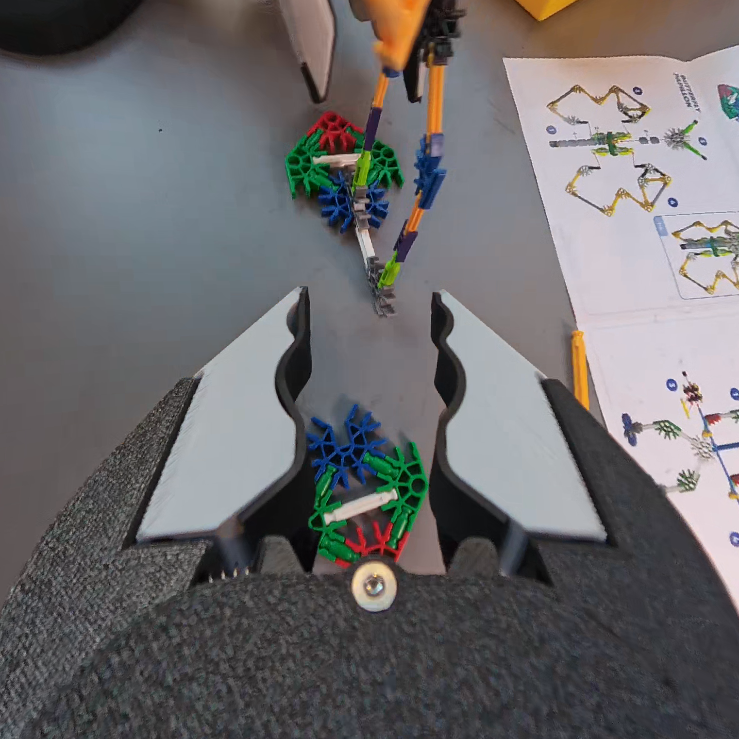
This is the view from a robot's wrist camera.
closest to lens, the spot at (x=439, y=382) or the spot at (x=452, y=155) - The spot at (x=439, y=382).
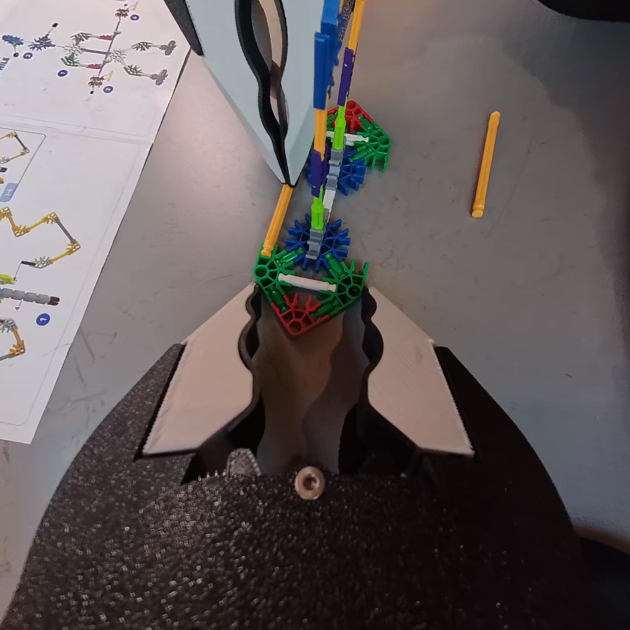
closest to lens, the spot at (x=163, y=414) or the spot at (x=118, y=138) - The spot at (x=163, y=414).
